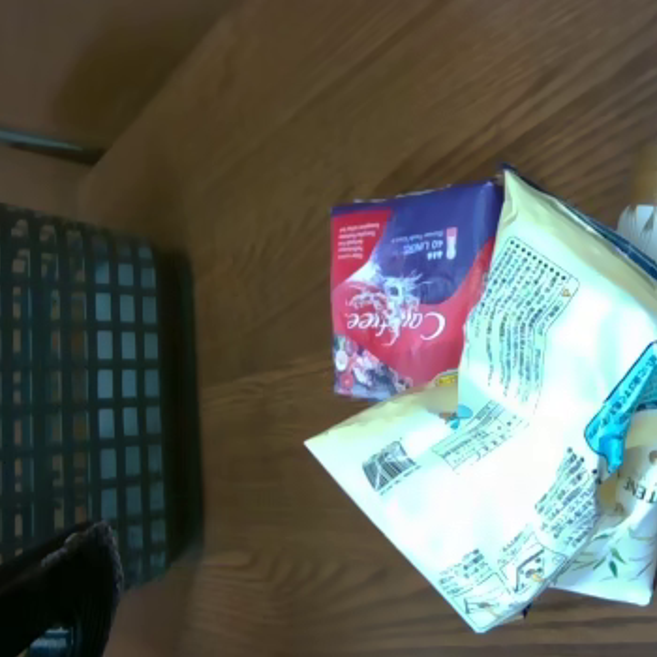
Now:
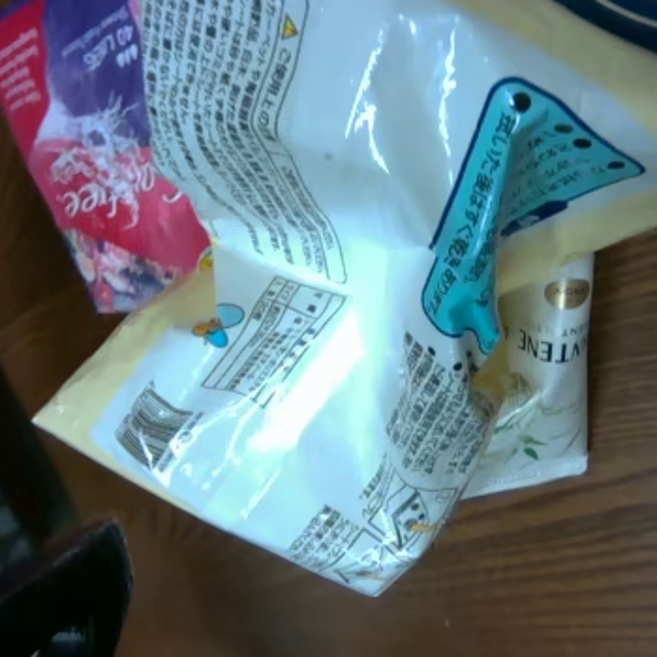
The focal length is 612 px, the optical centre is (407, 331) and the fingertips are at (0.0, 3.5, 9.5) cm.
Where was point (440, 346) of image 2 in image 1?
[588, 457]
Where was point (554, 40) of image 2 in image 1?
out of view
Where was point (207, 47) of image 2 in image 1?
[523, 288]
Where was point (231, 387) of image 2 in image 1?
[444, 456]
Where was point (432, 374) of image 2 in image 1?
[578, 473]
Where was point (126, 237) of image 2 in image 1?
[381, 350]
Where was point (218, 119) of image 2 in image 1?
[518, 318]
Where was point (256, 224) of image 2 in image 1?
[497, 368]
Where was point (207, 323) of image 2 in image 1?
[449, 413]
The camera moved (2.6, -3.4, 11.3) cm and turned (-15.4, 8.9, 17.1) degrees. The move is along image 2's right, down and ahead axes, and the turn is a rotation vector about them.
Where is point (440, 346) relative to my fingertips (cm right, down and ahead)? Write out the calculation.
In image 1: (588, 457)
Lens distortion: small
Without the rotation = (588, 457) rotated by (15.4, -8.9, -17.1) degrees = (492, 249)
Disparity in y = 249 − 346 = -97 px
Pixels from centre = 249 − 331 = -82 px
Depth = (focal length × move down − pixels from centre × move ahead) / disparity = (612 × (-3.4) − (-82) × 11.3) / (-97) = (-2080.8 − (-926.6)) / (-97) = -1154.2 / (-97) = 11.9 cm
Right of the camera = (x − centre x) × depth / focal length = (440 − 407) × 11.9 / 612 = 0.6 cm
Down from the camera = (y − centre y) × depth / focal length = (346 − 331) × 11.9 / 612 = 0.3 cm
Offset = (right, down, depth) − fingertips = (0.6, 0.3, 11.9) − (0.0, 3.5, 9.5) = (0.6, -3.2, 2.4) cm
If I closed now, would that point be between the fingertips? no
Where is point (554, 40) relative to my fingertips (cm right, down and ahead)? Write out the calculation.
In image 1: out of view, so can't triangulate
Depth by eye ≈ 8.3 cm
Right of the camera = (x − centre x) × depth / focal length = (554 − 407) × 8.3 / 612 = 2.0 cm
Down from the camera = (y − centre y) × depth / focal length = (40 − 331) × 8.3 / 612 = -3.9 cm
Offset = (right, down, depth) − fingertips = (2.0, -3.9, 8.3) − (0.0, 3.5, 9.5) = (2.0, -7.4, -1.2) cm
If I closed now, would that point be between the fingertips? no
